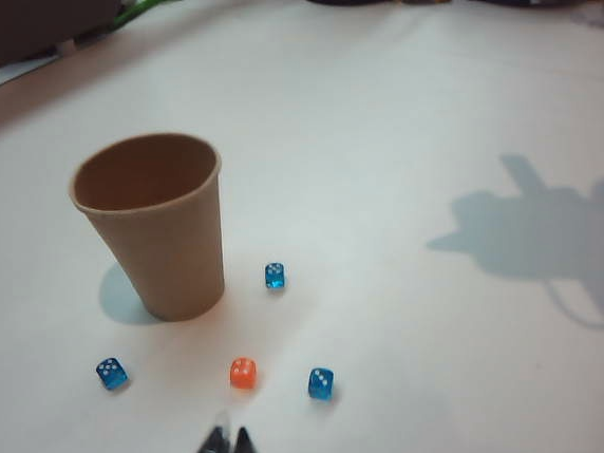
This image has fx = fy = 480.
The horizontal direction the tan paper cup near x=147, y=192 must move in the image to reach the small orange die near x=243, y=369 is right.
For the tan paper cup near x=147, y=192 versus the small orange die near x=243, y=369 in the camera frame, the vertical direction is up.
